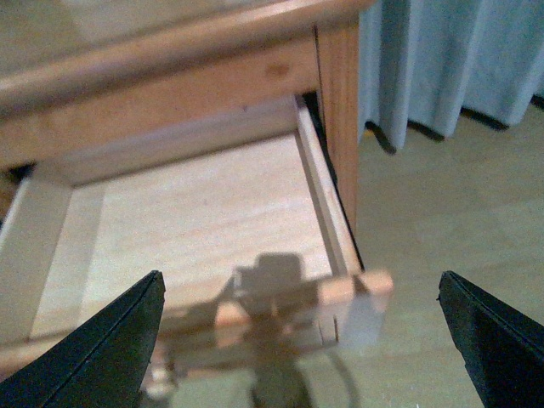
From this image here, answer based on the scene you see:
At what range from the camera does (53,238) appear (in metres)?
0.423

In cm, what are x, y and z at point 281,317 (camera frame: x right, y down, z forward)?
(0.7, 7.9, 24.4)

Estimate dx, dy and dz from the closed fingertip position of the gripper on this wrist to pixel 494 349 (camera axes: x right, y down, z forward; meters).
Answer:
(0.045, 0.011, -0.021)

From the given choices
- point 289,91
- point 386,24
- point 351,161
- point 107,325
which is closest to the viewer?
point 107,325

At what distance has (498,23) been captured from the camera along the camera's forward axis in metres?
0.644

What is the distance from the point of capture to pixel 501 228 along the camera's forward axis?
2.191 ft

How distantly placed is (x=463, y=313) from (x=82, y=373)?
9.1 centimetres

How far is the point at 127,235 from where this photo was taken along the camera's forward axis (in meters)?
0.414

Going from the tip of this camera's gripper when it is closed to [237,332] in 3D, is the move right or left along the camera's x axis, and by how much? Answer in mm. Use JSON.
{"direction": "left", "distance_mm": 34}

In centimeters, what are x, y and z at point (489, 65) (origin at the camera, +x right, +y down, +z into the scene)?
(46.3, -30.5, 71.5)

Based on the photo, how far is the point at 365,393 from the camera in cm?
53.9

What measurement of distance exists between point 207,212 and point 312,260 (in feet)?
0.474

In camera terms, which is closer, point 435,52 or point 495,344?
point 495,344

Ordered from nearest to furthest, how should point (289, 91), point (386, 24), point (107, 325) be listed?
point (107, 325), point (289, 91), point (386, 24)

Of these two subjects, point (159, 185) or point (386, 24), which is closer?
point (159, 185)

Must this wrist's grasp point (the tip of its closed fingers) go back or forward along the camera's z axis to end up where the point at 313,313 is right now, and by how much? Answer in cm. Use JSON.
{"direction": "forward", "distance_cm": 14.8}

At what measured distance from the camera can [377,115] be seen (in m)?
0.819

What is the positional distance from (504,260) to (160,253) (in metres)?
0.612

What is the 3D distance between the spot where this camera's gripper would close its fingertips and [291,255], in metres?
0.258

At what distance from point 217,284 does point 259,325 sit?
116mm

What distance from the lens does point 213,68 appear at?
305mm

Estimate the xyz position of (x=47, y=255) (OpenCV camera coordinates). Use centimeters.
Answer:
(-27.3, 5.8, 40.7)

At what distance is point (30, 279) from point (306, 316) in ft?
1.048

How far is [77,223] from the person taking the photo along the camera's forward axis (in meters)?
0.442

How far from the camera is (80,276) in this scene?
392mm

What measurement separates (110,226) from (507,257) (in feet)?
2.238

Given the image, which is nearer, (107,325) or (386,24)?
(107,325)
